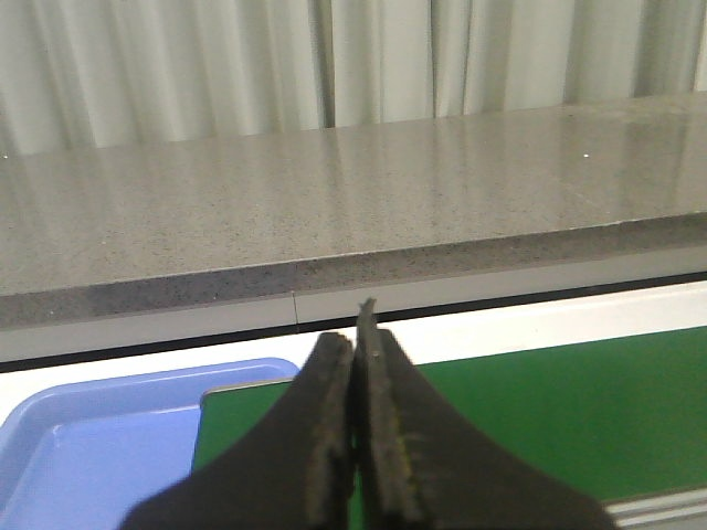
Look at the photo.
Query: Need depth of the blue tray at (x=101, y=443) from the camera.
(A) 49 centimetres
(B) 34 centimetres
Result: (A)
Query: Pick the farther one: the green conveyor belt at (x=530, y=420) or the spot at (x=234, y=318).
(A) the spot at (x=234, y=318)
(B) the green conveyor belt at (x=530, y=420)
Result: (A)
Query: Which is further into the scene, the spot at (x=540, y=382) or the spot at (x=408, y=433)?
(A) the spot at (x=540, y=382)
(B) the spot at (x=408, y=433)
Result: (A)
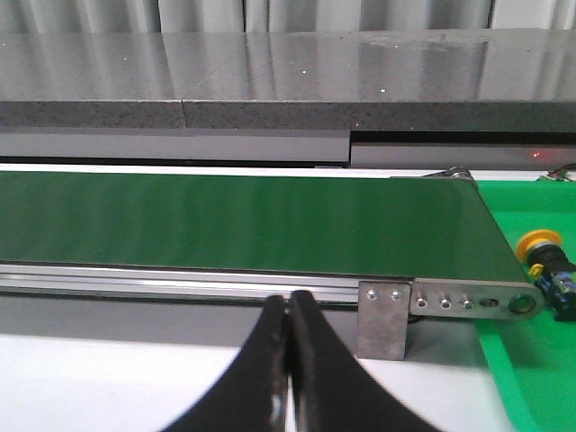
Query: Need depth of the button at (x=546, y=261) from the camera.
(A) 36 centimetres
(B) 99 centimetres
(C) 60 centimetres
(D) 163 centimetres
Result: (A)
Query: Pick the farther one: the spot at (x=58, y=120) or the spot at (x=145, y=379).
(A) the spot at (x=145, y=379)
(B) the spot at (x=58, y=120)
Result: (B)
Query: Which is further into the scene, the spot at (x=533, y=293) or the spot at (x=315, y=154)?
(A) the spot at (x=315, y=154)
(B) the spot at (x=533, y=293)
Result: (A)
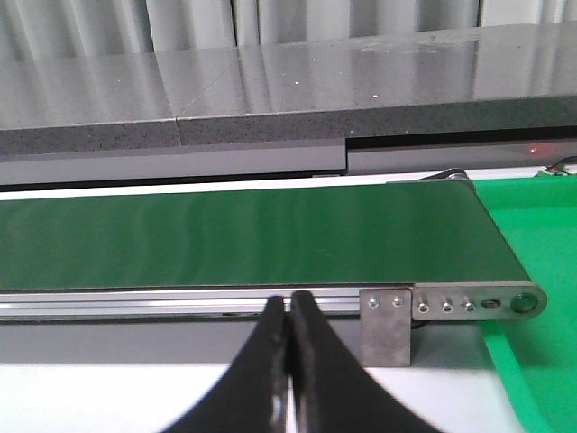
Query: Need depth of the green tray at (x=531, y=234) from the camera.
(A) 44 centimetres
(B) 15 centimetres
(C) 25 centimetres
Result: (A)
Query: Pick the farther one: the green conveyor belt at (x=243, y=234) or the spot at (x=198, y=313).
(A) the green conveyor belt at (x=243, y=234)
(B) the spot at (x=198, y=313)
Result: (A)
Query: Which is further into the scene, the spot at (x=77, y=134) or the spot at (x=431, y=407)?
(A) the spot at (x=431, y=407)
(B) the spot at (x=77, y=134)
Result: (B)
